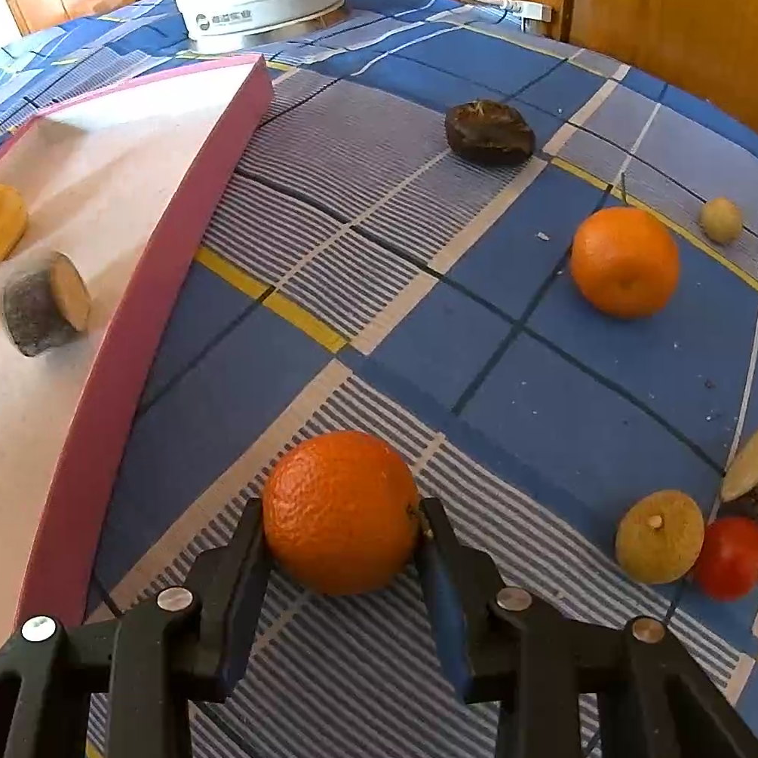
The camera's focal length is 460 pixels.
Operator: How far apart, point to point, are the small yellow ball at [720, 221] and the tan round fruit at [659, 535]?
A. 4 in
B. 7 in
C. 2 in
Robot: B
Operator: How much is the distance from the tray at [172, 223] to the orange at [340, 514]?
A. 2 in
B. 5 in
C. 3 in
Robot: B
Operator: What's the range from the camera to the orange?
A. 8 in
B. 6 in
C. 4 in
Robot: C
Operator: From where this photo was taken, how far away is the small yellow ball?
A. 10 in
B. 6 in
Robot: B
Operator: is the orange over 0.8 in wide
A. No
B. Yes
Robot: B
